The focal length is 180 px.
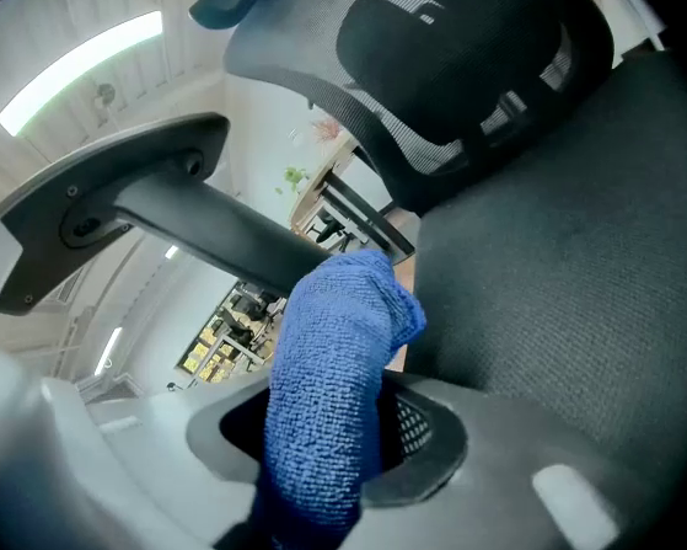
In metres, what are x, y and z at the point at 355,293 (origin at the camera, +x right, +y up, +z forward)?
(0.005, -0.008, 0.078)

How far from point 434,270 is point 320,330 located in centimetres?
14.0

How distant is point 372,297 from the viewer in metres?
0.079

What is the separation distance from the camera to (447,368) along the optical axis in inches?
3.75

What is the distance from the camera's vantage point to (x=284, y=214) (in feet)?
11.689

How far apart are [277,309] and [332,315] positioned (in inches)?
169.33

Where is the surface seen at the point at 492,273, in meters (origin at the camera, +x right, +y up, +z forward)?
(0.106, 0.001, 0.115)

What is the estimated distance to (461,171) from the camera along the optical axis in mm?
221

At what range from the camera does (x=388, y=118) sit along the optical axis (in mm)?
197

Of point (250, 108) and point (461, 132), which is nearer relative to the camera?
point (461, 132)

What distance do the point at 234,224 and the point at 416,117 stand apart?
0.250 meters

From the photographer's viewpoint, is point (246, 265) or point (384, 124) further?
point (384, 124)

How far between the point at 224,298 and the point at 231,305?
1.268ft

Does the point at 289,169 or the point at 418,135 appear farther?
the point at 289,169

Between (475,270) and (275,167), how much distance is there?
121.05 inches

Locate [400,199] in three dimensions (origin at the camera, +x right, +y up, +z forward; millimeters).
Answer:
(91, 119, 279)

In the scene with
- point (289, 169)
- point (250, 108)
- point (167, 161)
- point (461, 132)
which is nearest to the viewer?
point (167, 161)

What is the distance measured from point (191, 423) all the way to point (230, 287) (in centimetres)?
478.4

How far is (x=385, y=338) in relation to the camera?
7.3cm

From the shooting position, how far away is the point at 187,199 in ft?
0.301

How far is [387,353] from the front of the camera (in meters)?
0.074

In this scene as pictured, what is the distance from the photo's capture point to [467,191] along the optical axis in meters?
0.223

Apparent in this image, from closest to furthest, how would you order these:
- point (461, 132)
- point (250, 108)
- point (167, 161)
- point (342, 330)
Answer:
point (342, 330) → point (167, 161) → point (461, 132) → point (250, 108)
